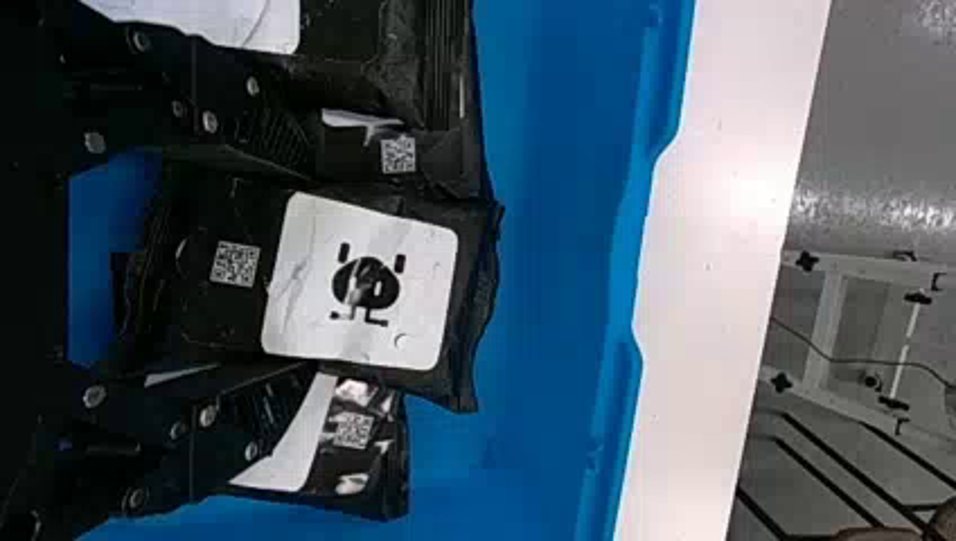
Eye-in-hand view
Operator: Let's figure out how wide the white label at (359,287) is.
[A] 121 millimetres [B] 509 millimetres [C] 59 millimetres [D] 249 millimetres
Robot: C
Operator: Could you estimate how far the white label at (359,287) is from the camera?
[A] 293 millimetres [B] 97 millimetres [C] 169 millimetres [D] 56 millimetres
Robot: C
